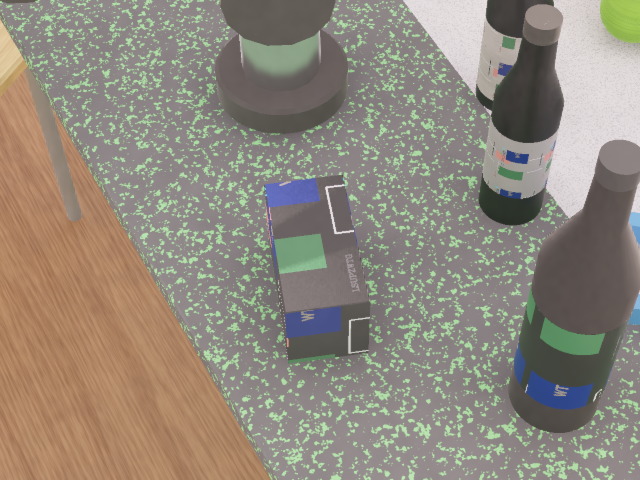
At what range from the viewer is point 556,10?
933 millimetres

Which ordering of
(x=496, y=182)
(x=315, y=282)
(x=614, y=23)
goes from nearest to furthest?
(x=315, y=282) < (x=496, y=182) < (x=614, y=23)

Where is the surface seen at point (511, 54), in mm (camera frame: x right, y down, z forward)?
(182, -177, 1114)

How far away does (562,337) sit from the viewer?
0.855m

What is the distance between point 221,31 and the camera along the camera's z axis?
4.129 ft

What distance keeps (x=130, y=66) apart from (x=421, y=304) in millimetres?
419

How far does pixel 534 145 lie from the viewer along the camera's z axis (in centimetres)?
100.6

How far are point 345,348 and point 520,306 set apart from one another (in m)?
0.165

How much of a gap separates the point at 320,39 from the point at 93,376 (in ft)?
3.431

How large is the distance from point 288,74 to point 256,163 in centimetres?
9.2

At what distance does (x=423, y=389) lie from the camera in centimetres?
99.0

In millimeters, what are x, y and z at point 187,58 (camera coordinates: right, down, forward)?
(-140, -192, 1234)

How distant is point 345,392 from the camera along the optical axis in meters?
0.989

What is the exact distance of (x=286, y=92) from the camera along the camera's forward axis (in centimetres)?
115.4

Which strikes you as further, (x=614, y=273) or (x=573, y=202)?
(x=573, y=202)

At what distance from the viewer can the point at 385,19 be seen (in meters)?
1.267

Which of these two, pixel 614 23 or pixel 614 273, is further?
pixel 614 23

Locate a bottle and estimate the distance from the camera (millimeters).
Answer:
(580, 301), 815 millimeters
